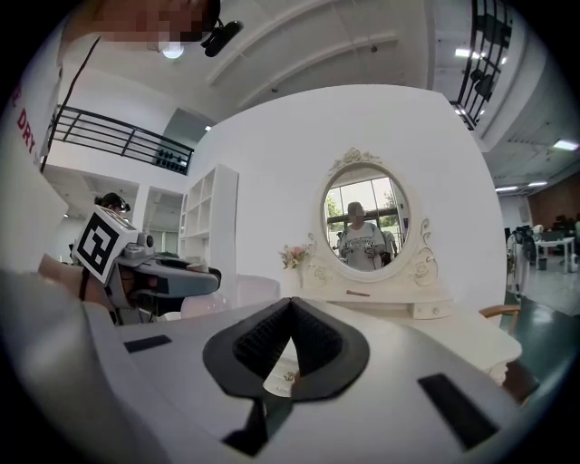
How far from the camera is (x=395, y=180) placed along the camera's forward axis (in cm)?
58.2

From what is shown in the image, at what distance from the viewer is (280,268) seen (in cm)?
90.4

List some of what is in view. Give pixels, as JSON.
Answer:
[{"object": "oval mirror", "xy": [366, 223]}]

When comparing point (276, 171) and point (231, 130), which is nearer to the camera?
point (276, 171)

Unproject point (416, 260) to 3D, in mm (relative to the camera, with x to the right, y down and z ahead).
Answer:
(578, 137, 496)

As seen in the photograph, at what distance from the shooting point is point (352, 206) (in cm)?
72.0

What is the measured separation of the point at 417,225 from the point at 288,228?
2.370 ft

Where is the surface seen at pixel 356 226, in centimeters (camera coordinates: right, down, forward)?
(35.1, -2.7, 69.6)

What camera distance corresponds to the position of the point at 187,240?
1.36 m

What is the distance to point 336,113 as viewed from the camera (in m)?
0.80

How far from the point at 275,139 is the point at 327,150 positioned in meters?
0.58

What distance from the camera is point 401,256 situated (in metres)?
0.53

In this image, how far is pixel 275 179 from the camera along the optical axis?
1022mm

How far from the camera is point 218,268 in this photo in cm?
106.1

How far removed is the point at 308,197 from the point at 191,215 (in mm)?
1417

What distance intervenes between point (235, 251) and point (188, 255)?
0.68 m

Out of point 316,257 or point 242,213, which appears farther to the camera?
point 242,213

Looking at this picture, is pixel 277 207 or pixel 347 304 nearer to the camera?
pixel 347 304
